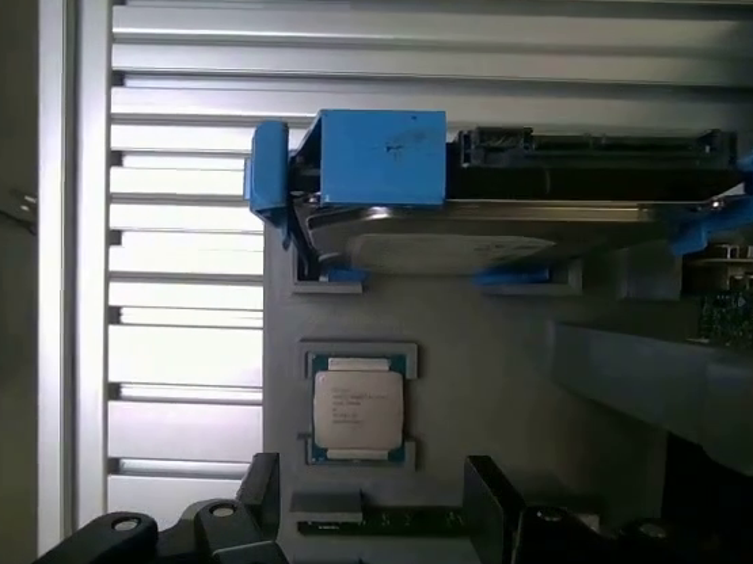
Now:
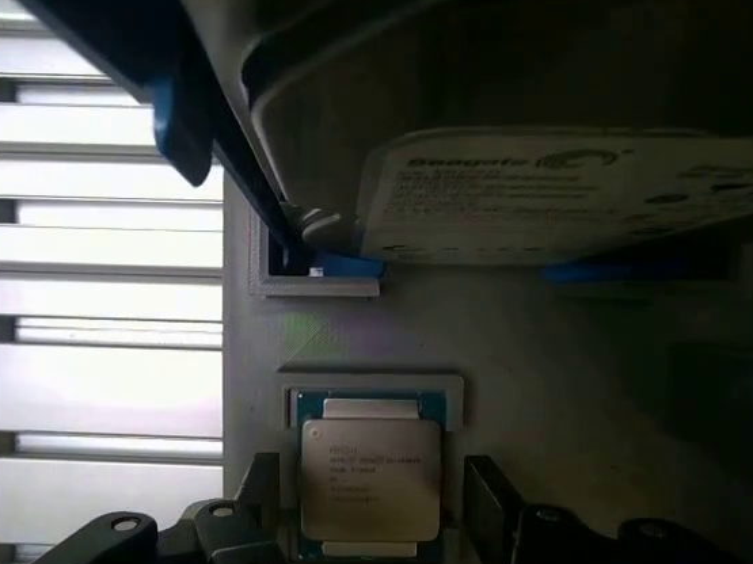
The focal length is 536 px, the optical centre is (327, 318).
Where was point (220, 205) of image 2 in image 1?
[261, 233]
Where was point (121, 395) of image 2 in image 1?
[194, 359]
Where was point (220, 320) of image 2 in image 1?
[261, 309]
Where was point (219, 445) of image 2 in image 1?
[260, 391]
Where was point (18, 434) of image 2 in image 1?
[123, 385]
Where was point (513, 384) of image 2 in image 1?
[451, 350]
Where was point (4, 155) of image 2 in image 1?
[119, 200]
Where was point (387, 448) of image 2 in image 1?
[368, 389]
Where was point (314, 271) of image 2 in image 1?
[322, 278]
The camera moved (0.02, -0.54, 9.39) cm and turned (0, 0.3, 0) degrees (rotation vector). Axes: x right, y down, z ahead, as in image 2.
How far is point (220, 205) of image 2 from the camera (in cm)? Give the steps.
Same point in image 1: (261, 233)
Lens distortion: small
With the camera's turn undone = (261, 233) rotated by (0, -0.3, 0) degrees = (258, 233)
Disparity in x = 258 - 220 = 38 px
Pixels from centre = 258 - 327 = -69 px
Depth = (focal length · move right - pixels from centre · move ahead) / disparity = (536 · 0.02 - (-69) · 9.39) / 38 = (10.72 - (-647.91)) / 38 = 658.63 / 38 = 17.3 cm
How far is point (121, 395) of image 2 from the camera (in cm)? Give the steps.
Same point in image 1: (194, 359)
Lens distortion: small
With the camera's turn undone = (194, 359) rotated by (0, -0.3, 0) degrees = (191, 359)
Disparity in x = 191 - 121 = 70 px
Pixels from centre = 191 - 327 = -136 px
Depth = (focal length · move right - pixels from centre · move ahead) / disparity = (536 · 0.02 - (-136) · 9.39) / 70 = (10.72 - (-1277.04)) / 70 = 1287.76 / 70 = 18.4 cm
